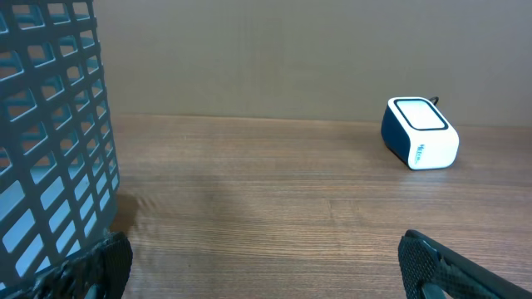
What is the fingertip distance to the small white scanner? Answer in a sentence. The small white scanner lies roughly 42.4 cm from the fingertips.
